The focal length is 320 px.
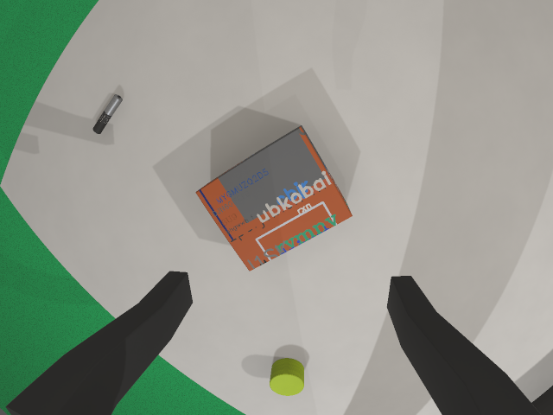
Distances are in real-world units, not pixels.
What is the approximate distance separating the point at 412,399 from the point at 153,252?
1.293ft

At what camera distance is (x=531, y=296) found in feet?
0.981

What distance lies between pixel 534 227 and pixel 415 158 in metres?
0.179

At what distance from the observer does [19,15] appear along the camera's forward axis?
1.033 m

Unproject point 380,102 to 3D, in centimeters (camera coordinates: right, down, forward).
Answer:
(9.2, -9.4, 26.0)

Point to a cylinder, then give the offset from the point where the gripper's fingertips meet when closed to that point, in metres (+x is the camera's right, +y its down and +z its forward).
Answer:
[287,377], offset (0.005, 0.154, 0.187)

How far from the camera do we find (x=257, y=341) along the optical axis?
345 millimetres

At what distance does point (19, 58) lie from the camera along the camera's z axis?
1098 mm

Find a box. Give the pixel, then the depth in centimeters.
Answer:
(275, 200), 24.9 centimeters

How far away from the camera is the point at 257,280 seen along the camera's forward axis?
0.321 meters

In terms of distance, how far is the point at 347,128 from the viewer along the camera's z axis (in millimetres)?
269

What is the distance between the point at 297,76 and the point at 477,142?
7.23 inches

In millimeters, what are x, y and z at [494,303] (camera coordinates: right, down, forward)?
(262, 117, 305)

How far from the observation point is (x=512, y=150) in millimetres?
255

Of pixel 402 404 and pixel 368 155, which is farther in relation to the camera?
pixel 402 404

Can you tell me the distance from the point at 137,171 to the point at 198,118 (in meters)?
0.085

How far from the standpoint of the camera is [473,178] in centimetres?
26.9

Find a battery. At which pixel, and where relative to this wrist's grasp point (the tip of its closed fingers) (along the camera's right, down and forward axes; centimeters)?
(107, 114), offset (-17.4, -12.9, 14.0)

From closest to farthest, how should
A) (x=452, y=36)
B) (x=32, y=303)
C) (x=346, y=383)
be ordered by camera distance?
(x=452, y=36) → (x=346, y=383) → (x=32, y=303)

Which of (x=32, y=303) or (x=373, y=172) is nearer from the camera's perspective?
(x=373, y=172)
